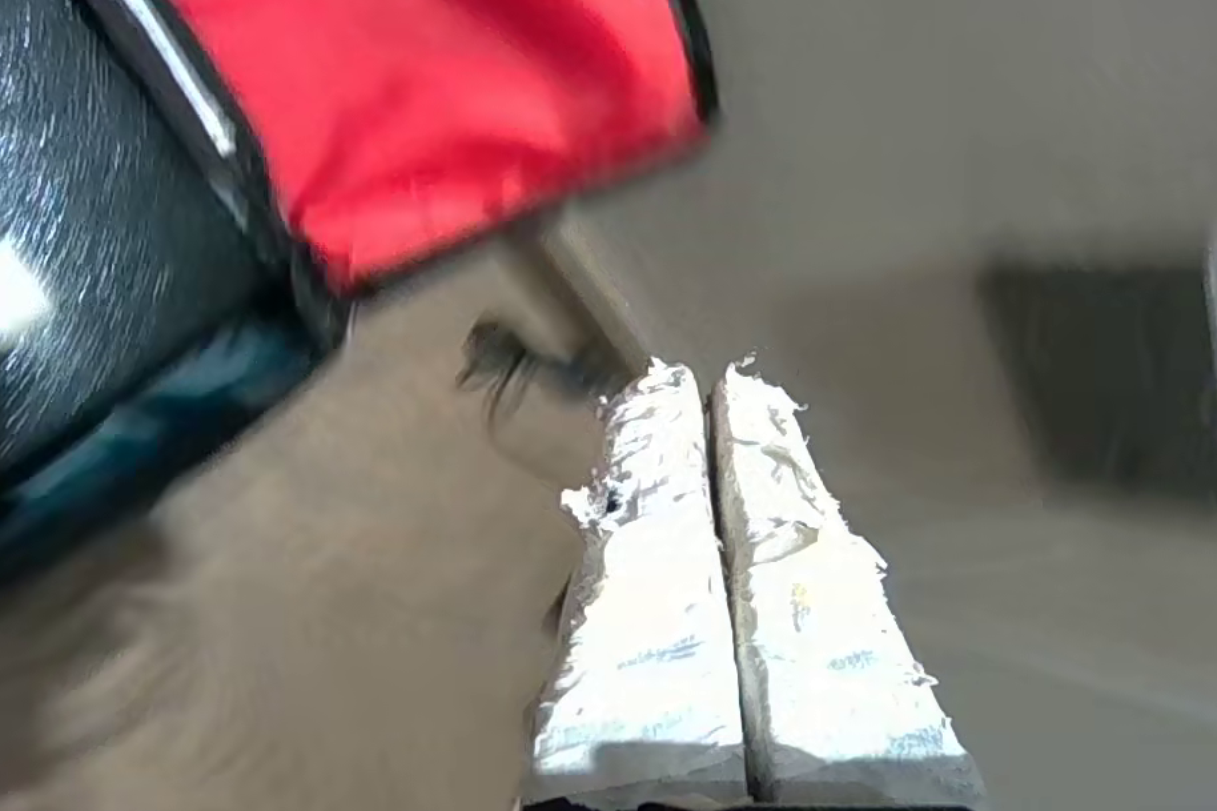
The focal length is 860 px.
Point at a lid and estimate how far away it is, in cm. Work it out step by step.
Location: (426, 99)
Opposite edges: (250, 126), (702, 126)
Apparent span = 702 - 250 = 452 px
Actual span ≈ 19.0 cm
Distance from the camera = focal length * actual span / apparent span = 860 * 19.0 / 452 = 36.2 cm
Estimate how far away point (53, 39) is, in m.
0.29
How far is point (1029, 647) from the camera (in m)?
0.67
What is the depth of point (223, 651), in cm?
50.2
